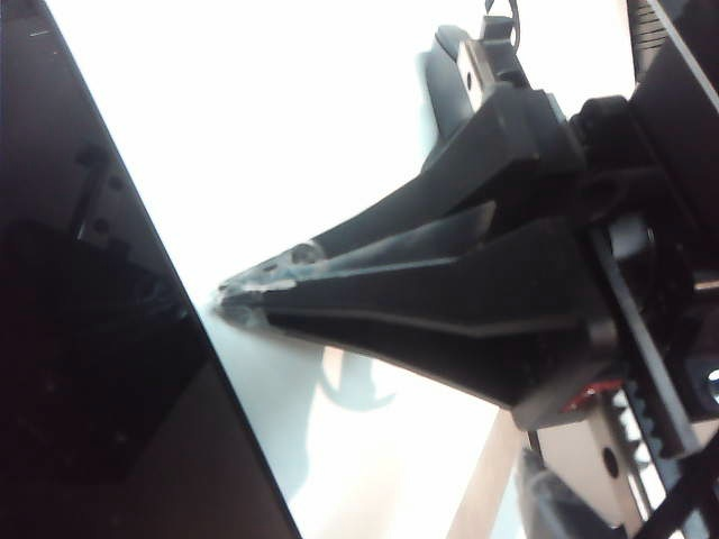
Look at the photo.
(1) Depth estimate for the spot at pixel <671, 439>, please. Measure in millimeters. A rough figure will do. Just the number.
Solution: 98
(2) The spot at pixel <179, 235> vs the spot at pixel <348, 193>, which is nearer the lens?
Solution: spot at pixel <179, 235>
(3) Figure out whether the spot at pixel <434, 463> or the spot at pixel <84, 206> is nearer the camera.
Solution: spot at pixel <84, 206>
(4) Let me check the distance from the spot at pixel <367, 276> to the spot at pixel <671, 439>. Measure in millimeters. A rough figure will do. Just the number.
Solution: 67
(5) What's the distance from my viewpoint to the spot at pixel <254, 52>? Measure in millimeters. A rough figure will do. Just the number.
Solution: 139
